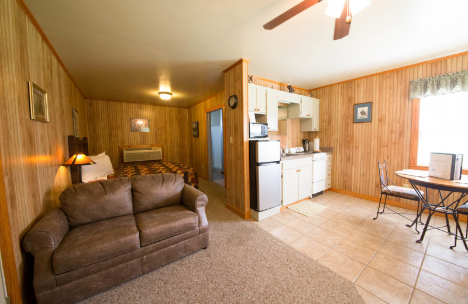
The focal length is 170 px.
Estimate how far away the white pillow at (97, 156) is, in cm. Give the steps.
Opposite edges: (88, 157), (105, 152)
Real span ≈ 34.3 cm
Apparent span = √((105 - 88)² + (157 - 152)²) = 18 px
Distance from the camera = focal length × real span / apparent span = 170 × 34.3 / 18 = 323.9 cm
